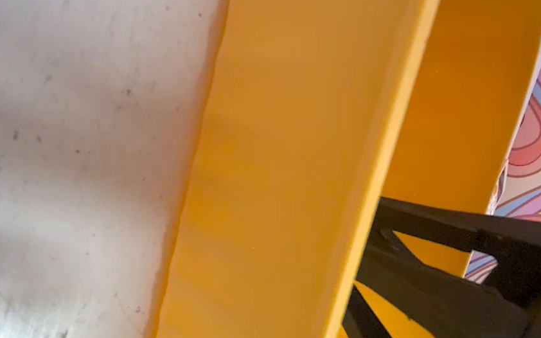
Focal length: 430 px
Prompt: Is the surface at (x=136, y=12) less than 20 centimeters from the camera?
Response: yes

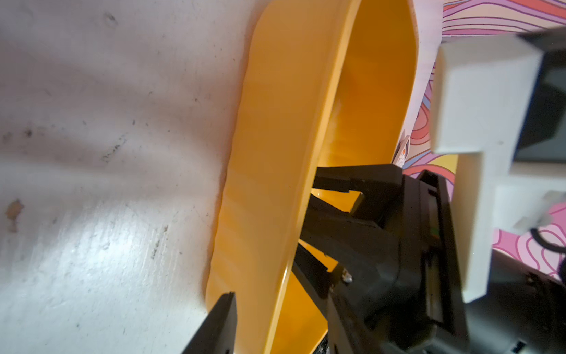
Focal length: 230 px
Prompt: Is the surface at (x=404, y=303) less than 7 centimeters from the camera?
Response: no

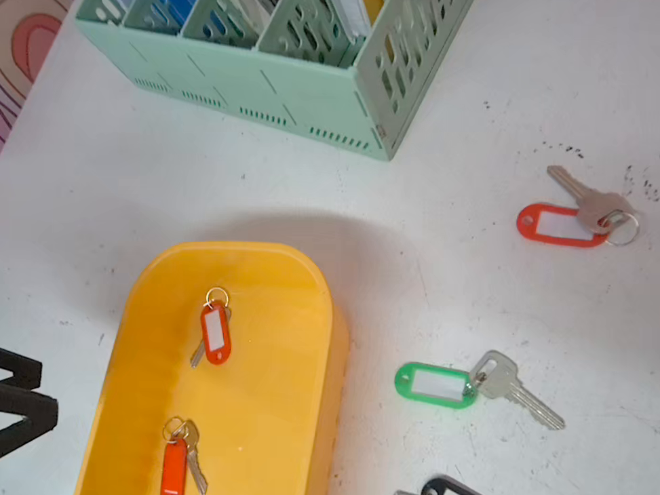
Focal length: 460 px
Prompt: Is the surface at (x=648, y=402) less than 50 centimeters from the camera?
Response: yes

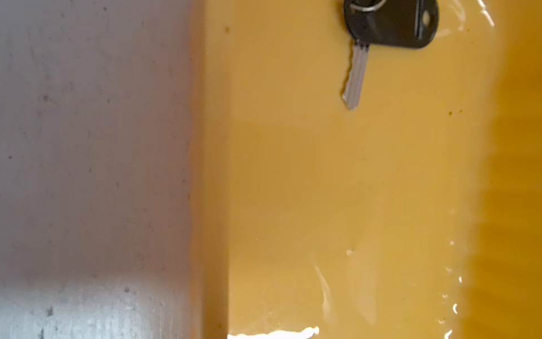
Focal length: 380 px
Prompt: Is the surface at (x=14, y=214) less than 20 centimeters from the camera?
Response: yes

